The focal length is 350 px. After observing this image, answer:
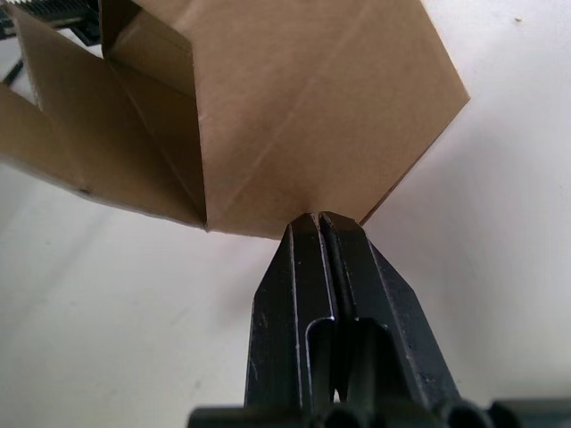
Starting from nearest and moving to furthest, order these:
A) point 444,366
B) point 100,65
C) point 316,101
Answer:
point 444,366 → point 316,101 → point 100,65

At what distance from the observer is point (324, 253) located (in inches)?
2.84

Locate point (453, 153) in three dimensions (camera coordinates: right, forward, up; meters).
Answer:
(0.053, 0.111, 0.018)

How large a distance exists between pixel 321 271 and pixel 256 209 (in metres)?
0.028

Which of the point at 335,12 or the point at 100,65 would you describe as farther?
the point at 100,65

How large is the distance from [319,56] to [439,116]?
0.049m

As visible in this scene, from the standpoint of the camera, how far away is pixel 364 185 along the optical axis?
103 mm

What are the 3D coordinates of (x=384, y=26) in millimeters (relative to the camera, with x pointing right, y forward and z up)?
(22, 77, 42)

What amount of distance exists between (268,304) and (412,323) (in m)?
0.025

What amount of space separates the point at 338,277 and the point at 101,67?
4.92 inches

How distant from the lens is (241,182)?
81 millimetres

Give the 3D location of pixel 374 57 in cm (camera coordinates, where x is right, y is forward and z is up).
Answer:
(2.0, 8.0, 3.6)

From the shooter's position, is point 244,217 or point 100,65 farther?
point 100,65

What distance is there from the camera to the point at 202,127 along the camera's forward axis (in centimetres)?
7.2

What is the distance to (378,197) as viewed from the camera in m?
0.113

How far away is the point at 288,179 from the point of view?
88 millimetres

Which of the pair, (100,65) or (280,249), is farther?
(100,65)

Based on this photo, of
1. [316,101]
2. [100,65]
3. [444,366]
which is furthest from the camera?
[100,65]

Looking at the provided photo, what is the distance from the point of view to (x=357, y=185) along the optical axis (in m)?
0.102

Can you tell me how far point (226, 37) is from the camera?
0.066 meters

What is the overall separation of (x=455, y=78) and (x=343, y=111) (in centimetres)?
4.2

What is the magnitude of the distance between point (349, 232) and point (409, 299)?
0.063 ft

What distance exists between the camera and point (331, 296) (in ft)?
0.208
